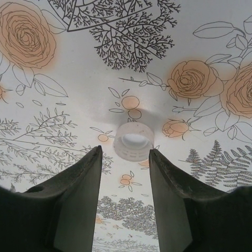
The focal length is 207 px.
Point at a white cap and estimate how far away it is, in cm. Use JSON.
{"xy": [134, 140], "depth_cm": 15.7}
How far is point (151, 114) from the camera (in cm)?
14.9
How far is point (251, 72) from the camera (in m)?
0.121
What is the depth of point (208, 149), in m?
0.162
